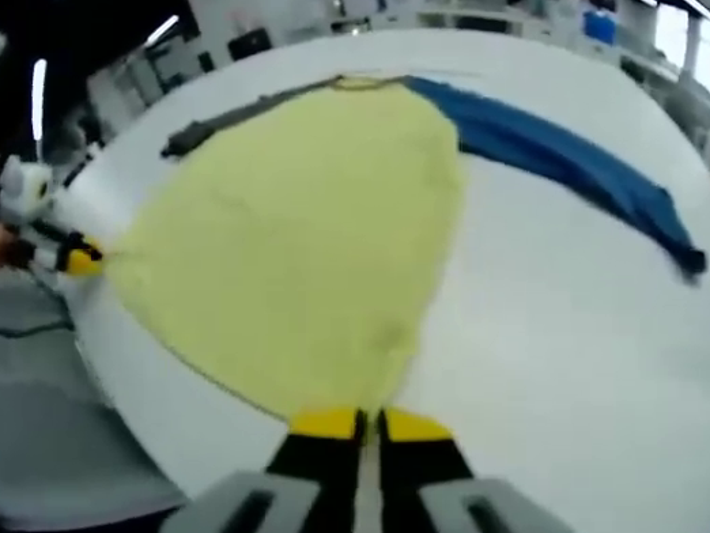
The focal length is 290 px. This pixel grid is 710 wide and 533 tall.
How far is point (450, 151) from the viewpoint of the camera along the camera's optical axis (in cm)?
20.8

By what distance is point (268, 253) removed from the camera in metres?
0.189

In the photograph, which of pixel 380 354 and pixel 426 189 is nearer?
pixel 380 354

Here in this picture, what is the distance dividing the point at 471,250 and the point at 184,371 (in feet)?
0.635

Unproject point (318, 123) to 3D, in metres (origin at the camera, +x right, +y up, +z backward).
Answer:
(-0.042, 0.166, -0.299)

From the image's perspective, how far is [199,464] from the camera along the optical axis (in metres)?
0.112

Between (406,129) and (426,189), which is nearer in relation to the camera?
(426,189)

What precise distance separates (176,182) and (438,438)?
15.29 inches

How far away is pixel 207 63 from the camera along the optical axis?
2377 mm

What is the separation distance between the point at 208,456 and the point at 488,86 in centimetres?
49.2

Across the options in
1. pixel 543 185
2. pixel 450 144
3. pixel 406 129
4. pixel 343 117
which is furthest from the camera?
pixel 343 117

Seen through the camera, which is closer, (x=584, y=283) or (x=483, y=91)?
(x=584, y=283)

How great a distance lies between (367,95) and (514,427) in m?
0.376

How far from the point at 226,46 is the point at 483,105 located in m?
3.137

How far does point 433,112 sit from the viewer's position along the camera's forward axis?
266 mm

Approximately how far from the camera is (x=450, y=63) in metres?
0.402

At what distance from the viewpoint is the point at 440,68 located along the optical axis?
0.384 metres

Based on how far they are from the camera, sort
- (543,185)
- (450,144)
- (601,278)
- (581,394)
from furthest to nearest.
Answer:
(450,144)
(543,185)
(601,278)
(581,394)

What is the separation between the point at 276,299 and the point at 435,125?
0.214 m

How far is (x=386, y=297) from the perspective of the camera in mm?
151

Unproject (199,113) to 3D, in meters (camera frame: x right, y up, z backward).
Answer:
(-0.371, 0.364, -0.532)

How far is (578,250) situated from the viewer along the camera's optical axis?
0.466 ft

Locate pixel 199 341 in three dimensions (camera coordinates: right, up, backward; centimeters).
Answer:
(-10.0, -4.8, -15.9)
